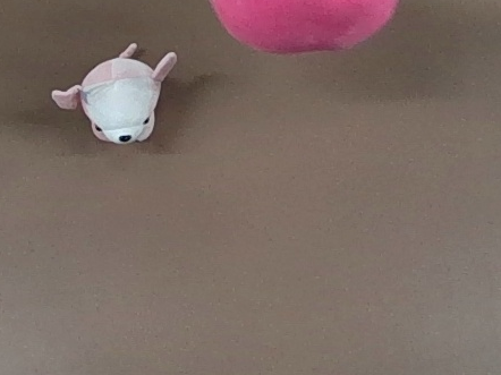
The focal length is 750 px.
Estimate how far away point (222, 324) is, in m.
1.016
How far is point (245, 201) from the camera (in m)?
1.074
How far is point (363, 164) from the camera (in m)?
1.083
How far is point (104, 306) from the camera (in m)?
1.028
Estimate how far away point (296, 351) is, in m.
1.001
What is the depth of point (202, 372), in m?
0.996
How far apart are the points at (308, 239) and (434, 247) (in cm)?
17.6
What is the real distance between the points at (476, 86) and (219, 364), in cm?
55.6
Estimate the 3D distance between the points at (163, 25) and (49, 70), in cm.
19.2
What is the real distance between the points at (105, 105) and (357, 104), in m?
0.392
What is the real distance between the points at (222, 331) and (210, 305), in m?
0.038
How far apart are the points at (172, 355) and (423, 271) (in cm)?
36.3
